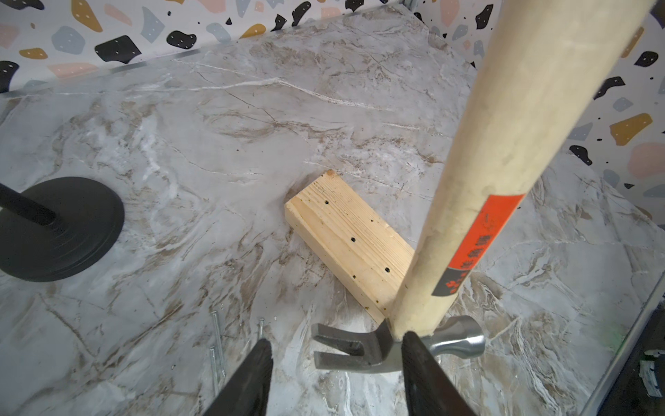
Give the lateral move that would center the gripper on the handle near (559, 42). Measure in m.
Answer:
Best guess: 0.060 meters right.
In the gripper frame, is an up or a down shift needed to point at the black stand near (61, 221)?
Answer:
Go down.
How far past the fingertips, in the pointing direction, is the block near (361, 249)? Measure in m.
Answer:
0.152 meters forward.
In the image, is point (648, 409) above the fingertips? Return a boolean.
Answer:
False.
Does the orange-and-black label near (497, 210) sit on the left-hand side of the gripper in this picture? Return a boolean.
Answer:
false
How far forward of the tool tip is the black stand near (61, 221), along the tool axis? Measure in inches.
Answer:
6.2 inches more.
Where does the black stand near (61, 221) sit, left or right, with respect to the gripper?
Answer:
The black stand near (61, 221)? left.
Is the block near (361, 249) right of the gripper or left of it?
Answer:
right
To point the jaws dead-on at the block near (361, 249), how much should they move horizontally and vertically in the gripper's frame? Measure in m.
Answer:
Go 0.036 meters right and 0.058 meters down.
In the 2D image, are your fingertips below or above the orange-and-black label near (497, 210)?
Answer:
In the 2D image, the fingertips are below the orange-and-black label near (497, 210).
